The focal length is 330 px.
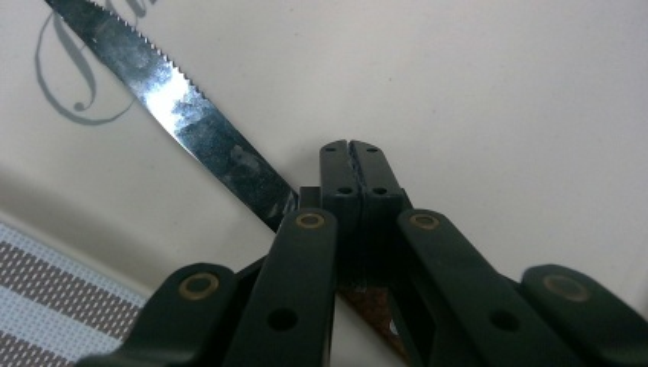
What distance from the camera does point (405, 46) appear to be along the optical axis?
0.116m

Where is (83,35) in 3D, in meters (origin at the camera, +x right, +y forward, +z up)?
(-0.072, 0.099, 0.044)

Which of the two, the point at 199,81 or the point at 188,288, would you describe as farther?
the point at 199,81

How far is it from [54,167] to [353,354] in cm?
10.8

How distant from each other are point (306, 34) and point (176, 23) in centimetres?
4.1

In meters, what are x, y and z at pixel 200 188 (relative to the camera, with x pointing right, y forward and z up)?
(-0.039, 0.105, -0.002)

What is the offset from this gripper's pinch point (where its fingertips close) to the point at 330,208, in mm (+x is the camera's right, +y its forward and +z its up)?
(-3, -28, -11)

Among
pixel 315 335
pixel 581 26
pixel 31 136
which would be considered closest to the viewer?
pixel 315 335

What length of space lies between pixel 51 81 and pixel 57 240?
4.7cm

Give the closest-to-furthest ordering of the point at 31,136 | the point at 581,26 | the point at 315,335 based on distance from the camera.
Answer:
the point at 315,335
the point at 31,136
the point at 581,26

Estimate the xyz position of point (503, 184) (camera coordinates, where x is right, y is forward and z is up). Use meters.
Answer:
(0.066, 0.122, 0.000)

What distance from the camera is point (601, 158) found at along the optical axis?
0.128m

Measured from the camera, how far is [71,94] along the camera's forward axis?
98 millimetres

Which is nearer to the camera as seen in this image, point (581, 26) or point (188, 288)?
point (188, 288)

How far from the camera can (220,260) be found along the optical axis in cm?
10.6

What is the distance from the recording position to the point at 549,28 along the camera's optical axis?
125mm

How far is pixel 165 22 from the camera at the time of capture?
0.102 meters

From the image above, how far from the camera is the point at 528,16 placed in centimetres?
12.4

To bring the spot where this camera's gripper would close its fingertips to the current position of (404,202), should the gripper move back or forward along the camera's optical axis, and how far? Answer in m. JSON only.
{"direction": "back", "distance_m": 0.025}

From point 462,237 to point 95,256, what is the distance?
0.343 ft

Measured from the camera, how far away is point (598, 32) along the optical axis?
128 mm

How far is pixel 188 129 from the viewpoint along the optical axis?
0.104m

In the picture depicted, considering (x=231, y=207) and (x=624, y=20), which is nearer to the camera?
(x=231, y=207)

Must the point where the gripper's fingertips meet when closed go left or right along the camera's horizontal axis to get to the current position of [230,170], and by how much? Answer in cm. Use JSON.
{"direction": "left", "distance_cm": 3.5}

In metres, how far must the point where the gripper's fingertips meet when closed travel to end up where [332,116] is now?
0.018

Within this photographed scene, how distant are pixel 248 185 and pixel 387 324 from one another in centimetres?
6.2

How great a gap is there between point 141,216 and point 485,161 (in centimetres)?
11.8
